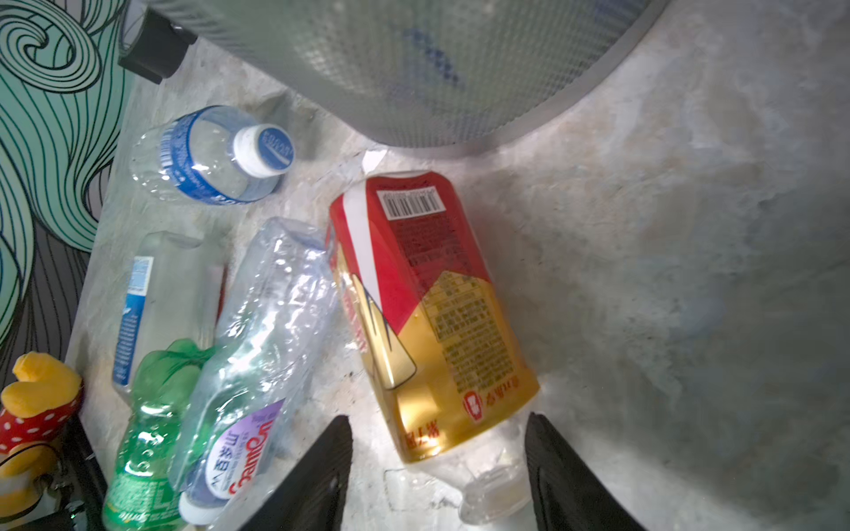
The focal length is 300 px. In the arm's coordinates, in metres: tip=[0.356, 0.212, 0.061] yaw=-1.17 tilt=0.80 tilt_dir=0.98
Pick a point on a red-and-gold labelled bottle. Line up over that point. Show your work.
Red-and-gold labelled bottle: pixel (428, 299)
Spot straight below the gripper: (432, 431)
Gap right in the image ≈ 0.002 m
Gap up in the image ≈ 0.038 m
Image right, in the arm's axes = (cos(yaw), sin(yaw)) = (cos(-1.17), sin(-1.17)) = (0.390, -0.921)
Image up, in the arm's axes = (-sin(yaw), cos(yaw)) = (0.921, 0.390)
Move = gap right × image right + gap up × image up = 0.002 × (0.390, -0.921) + 0.038 × (0.921, 0.390) = (0.036, 0.013) m
Target = tip + move = (0.356, 0.212) + (0.036, 0.013) = (0.392, 0.225) m
Length of the move = √(0.036² + 0.013²) = 0.038 m
Lined up before the move (within 0.02 m)? 0.038 ≥ 0.02, so no
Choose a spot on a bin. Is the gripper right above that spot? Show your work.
Bin: pixel (415, 69)
Spot straight below the gripper: (432, 431)
Gap right in the image ≈ 0.002 m
Gap up in the image ≈ 0.108 m
Image right, in the arm's axes = (cos(yaw), sin(yaw)) = (cos(-1.17), sin(-1.17)) = (0.390, -0.921)
Image up, in the arm's axes = (-sin(yaw), cos(yaw)) = (0.921, 0.390)
Move = gap right × image right + gap up × image up = 0.002 × (0.390, -0.921) + 0.108 × (0.921, 0.390) = (0.100, 0.040) m
Target = tip + move = (0.356, 0.212) + (0.100, 0.040) = (0.456, 0.252) m
Length of the move = √(0.100² + 0.040²) = 0.108 m
Lined up (within 0.02 m)? 0.108 ≥ 0.02, so no
